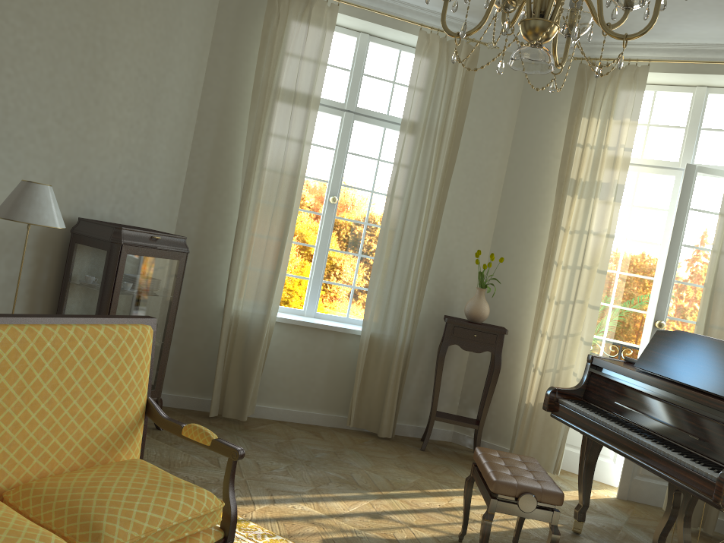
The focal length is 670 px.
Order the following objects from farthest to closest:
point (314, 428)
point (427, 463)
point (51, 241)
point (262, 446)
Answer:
1. point (314, 428)
2. point (427, 463)
3. point (262, 446)
4. point (51, 241)

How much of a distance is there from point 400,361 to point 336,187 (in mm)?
1609

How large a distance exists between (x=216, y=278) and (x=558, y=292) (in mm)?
2771

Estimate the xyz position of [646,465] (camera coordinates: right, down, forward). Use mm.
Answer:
(1445, 983, 3424)

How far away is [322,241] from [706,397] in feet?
11.1

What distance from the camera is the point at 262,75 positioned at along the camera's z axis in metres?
5.21

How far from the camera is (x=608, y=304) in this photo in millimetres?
5777

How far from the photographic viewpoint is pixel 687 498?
12.2 ft

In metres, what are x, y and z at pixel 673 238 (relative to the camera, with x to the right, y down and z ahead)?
(2.44, -0.26, 5.26)

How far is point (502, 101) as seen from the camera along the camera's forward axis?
592 centimetres

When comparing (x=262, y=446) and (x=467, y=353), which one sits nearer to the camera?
(x=262, y=446)

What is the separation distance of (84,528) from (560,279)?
4273 millimetres

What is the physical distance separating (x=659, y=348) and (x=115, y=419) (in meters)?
3.01

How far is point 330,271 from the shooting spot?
5.99 m

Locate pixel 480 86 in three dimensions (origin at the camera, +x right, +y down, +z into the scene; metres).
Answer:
(1.03, -1.61, 5.86)

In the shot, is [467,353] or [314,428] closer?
[314,428]

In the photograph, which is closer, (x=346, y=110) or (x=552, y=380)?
(x=552, y=380)

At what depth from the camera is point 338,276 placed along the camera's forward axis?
237 inches

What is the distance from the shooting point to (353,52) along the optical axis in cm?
588

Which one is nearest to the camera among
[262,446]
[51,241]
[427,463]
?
[51,241]

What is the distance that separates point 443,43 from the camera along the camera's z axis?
5564mm

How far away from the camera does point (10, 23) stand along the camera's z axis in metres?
3.92

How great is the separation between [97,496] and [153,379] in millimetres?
2522
